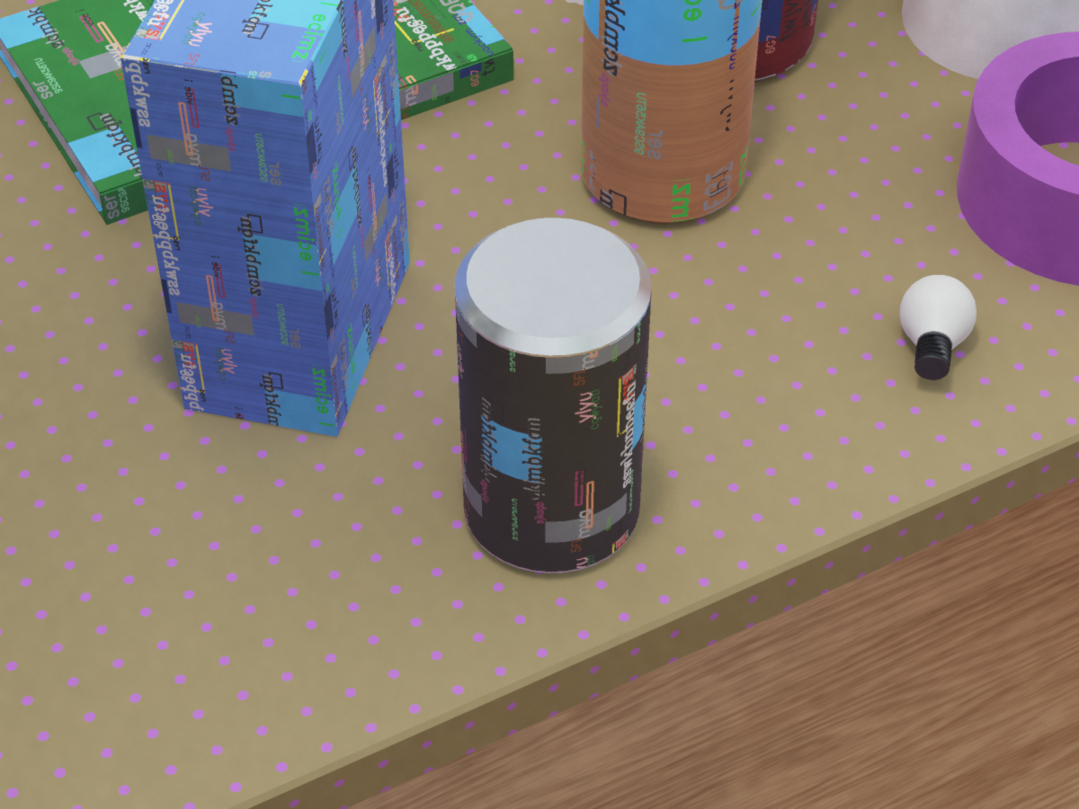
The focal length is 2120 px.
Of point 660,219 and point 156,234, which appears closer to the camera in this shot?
point 156,234

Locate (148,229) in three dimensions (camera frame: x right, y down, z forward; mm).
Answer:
(-167, -75, 904)

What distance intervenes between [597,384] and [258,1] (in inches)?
6.94

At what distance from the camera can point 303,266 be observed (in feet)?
2.484

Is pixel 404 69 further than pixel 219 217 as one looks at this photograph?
Yes

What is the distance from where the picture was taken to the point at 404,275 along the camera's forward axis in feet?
2.896

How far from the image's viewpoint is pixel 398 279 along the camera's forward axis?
34.43 inches

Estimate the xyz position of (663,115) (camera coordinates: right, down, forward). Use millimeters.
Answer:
(50, -117, 856)

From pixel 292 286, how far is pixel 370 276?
6.7 cm

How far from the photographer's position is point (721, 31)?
0.831m

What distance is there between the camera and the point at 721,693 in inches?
62.72

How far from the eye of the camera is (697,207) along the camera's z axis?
0.895m

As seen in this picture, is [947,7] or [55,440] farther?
[947,7]

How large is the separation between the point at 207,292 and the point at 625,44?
195 millimetres

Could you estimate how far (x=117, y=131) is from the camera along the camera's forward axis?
0.920 m

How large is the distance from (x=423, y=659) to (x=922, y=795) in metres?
0.865

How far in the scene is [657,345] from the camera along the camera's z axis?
0.857 meters
